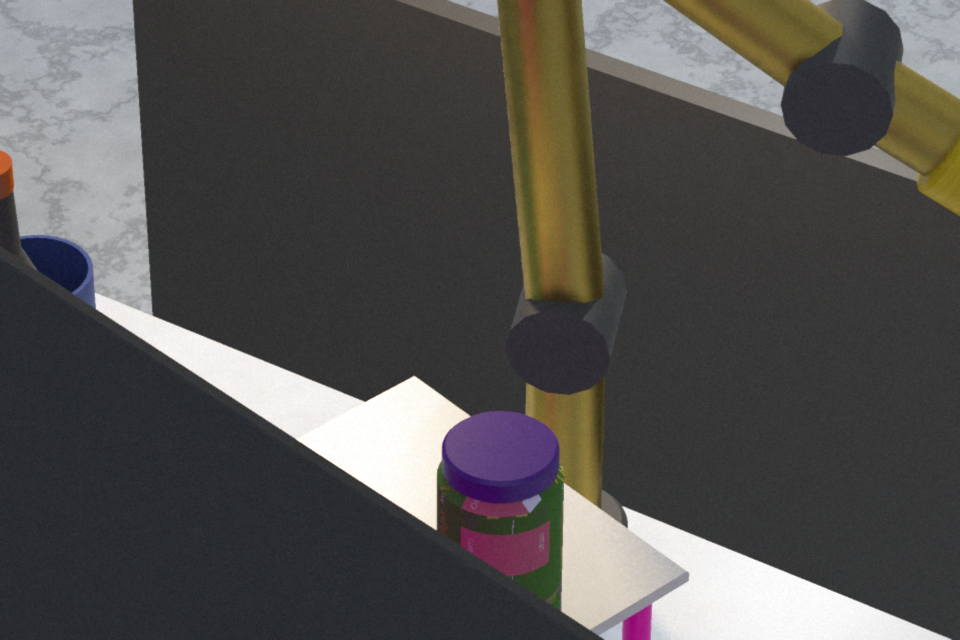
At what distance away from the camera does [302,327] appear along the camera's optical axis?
2.902 meters

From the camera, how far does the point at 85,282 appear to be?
2.388 meters

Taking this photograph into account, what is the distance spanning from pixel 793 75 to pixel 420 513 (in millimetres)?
321

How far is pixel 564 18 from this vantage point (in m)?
2.067

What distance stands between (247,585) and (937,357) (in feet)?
2.812

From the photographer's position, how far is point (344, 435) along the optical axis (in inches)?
83.38

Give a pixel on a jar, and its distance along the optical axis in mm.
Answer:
[505,497], 1876 mm

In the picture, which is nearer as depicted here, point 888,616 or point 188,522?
point 188,522

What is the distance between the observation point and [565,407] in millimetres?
2225

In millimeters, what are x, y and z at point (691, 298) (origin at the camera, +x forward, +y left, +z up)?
(2654, -152, 15)

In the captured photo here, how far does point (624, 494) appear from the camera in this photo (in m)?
2.799

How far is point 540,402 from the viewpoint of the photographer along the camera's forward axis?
2.231m

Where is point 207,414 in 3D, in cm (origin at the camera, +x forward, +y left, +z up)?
(177.6, 13.1, -4.5)

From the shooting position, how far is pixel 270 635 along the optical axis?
182.6 cm

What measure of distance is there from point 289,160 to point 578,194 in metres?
0.704

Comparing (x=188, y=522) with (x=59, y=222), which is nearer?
(x=188, y=522)

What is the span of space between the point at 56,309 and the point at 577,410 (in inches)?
18.87
